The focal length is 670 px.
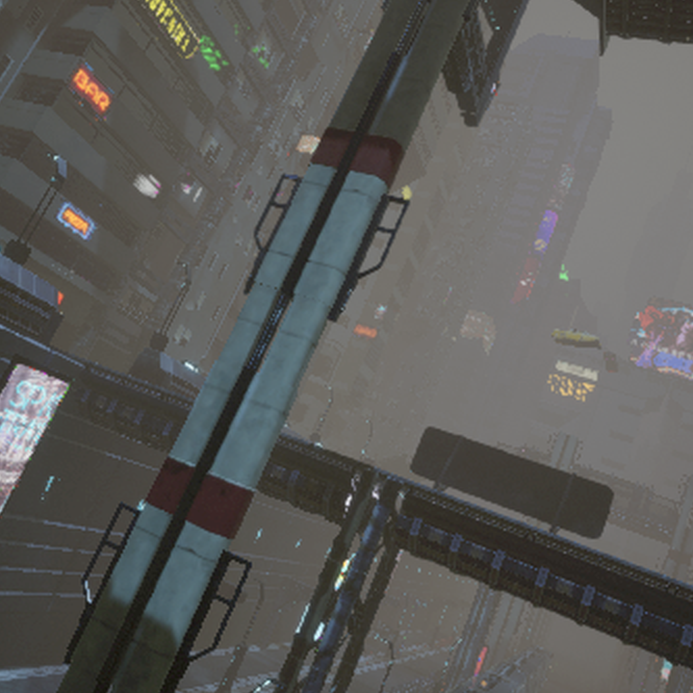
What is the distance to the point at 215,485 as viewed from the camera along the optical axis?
576 inches

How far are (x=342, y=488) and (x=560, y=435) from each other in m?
54.9

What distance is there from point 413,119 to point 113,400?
614 inches

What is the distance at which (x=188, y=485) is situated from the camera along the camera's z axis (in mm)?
14738

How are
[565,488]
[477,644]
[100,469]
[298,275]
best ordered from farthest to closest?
[477,644], [100,469], [565,488], [298,275]

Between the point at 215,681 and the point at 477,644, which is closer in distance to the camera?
the point at 215,681

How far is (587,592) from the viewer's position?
17735mm

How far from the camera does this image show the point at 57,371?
78.8 ft

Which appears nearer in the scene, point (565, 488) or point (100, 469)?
point (565, 488)

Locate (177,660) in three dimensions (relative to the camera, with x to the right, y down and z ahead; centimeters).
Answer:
(-336, 645, 1383)

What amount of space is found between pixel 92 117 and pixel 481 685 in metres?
35.2

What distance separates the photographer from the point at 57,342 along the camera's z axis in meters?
41.4

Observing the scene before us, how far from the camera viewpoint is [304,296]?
1571 centimetres

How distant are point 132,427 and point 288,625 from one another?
30.9m

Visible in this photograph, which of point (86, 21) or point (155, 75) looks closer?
point (86, 21)

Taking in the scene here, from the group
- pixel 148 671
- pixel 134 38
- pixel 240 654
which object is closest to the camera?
pixel 148 671

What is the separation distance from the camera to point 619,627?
17.5 metres

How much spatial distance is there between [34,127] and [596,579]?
31.2 meters

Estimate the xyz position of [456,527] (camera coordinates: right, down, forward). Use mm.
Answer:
(3413, 5516, 19741)

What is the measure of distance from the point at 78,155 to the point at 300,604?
3443cm

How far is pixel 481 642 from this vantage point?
156 feet

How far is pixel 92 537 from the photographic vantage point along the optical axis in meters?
29.6

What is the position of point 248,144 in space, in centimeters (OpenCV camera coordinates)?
(-654, -1399, 4799)
